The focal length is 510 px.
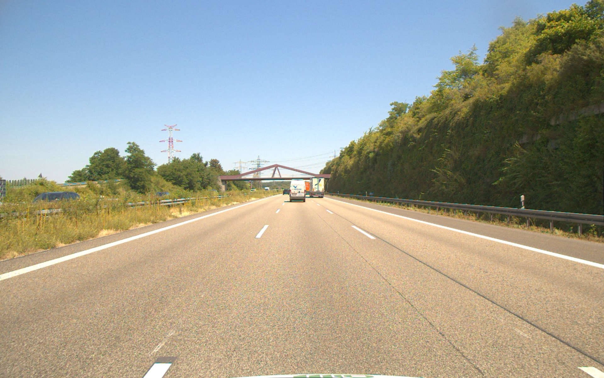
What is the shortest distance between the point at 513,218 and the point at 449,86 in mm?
28760

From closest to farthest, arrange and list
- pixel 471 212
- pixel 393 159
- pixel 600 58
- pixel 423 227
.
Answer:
pixel 423 227
pixel 600 58
pixel 471 212
pixel 393 159

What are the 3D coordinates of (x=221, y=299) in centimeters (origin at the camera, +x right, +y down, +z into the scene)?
(-117, 149, 700)

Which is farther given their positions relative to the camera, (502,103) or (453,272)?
(502,103)

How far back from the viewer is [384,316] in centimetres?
633

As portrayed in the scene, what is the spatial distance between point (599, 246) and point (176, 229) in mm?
13789

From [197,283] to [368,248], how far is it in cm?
633

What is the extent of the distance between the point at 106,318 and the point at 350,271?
486 cm

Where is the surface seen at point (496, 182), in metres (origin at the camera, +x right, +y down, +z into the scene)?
(10.70, -0.18, 28.60)

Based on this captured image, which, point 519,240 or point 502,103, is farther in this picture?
point 502,103

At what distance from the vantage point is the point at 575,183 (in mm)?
22532

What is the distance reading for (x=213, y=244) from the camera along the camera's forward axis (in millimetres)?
14013

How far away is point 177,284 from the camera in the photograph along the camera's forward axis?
8.16 metres

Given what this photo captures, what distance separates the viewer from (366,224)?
2260 cm

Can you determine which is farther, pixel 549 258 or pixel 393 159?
pixel 393 159

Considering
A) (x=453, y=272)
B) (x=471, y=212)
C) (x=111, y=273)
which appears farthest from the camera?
(x=471, y=212)

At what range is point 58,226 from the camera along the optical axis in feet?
51.6

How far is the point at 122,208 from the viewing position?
21702mm

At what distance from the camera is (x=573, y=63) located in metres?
24.1

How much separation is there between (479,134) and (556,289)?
31.4 meters

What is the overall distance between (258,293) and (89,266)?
4250 millimetres

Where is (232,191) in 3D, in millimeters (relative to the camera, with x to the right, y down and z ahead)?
(-9222, 649, 62756)

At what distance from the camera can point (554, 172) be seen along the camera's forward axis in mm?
25480
